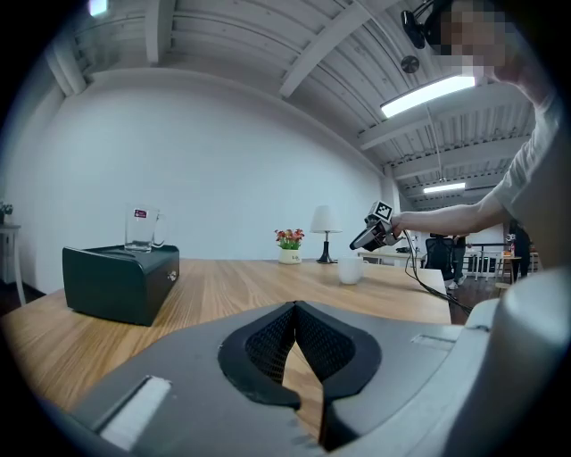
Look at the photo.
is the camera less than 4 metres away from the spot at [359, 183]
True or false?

True.

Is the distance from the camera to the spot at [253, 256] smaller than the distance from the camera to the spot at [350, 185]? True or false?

True.

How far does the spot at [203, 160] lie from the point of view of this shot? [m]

1.01 metres.

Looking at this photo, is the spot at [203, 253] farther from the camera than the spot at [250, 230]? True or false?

False.

